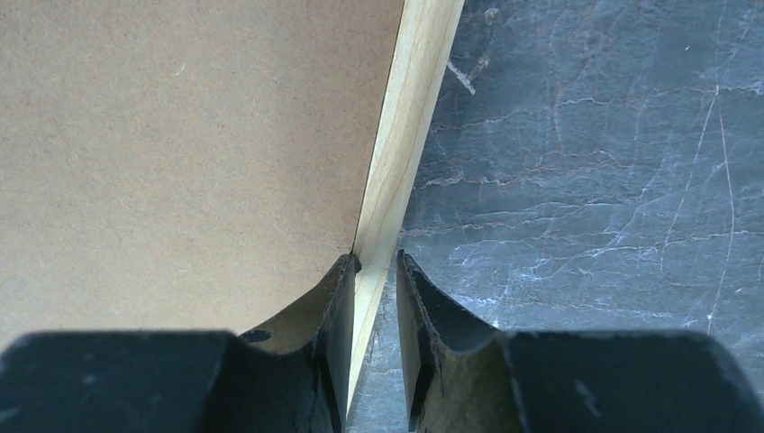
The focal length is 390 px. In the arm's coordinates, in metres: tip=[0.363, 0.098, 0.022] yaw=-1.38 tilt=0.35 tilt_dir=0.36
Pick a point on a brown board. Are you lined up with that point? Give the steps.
Brown board: at (189, 108)
Spot straight below the gripper: (376, 258)
Offset right in the image ≈ -0.063 m
Offset up in the image ≈ 0.056 m
Image right, in the arm's axes = (cos(yaw), sin(yaw)) = (cos(-1.38), sin(-1.38)) = (0.190, -0.982)
Image up, in the arm's axes = (-sin(yaw), cos(yaw)) = (0.982, 0.190)
Move = offset right × image right + offset up × image up = -0.063 × (0.190, -0.982) + 0.056 × (0.982, 0.190) = (0.043, 0.073) m
Goal = tip + move = (0.363, 0.098) + (0.043, 0.073) = (0.406, 0.171) m
Distance to move = √(0.043² + 0.073²) = 0.085 m
Lined up (within 0.02 m)? 0.085 ≥ 0.02, so no
